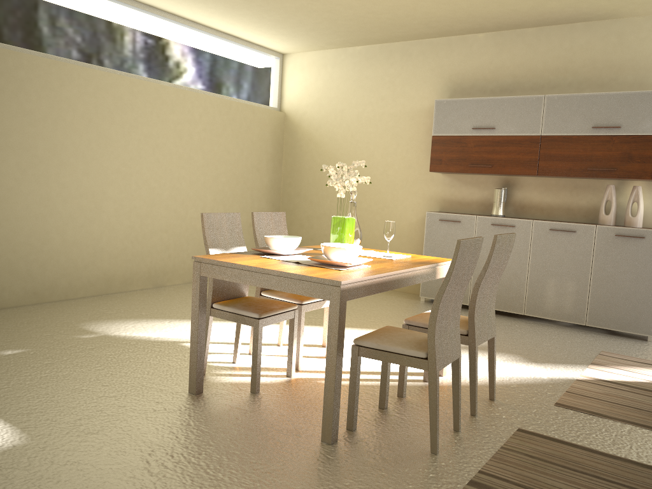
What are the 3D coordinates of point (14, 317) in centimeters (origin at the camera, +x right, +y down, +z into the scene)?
(-257, 60, 466)

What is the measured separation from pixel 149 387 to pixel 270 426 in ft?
2.84

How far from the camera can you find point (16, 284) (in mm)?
4977

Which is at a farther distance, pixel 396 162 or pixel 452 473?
pixel 396 162

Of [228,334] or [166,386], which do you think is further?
[228,334]

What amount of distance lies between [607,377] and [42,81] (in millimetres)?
5164

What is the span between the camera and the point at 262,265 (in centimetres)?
297

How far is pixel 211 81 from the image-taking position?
22.1ft

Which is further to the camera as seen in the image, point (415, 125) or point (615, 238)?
point (415, 125)

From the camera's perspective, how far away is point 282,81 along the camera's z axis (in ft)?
25.5

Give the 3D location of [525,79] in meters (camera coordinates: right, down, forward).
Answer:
(2.10, -1.73, 5.94)

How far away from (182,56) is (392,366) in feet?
14.3

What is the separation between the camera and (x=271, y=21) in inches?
244

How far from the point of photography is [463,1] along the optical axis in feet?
17.1

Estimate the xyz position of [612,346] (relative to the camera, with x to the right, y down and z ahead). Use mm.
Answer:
(2471, 880, 4865)

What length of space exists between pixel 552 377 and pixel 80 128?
15.1ft

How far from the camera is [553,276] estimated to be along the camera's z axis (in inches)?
219

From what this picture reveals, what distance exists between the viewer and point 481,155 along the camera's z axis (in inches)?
232

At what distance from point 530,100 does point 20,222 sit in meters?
4.91

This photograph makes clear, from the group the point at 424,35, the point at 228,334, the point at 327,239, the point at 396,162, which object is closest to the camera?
the point at 228,334

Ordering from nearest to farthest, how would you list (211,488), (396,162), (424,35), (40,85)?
(211,488) → (40,85) → (424,35) → (396,162)

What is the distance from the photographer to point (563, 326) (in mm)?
5547

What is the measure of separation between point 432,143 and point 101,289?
380 centimetres
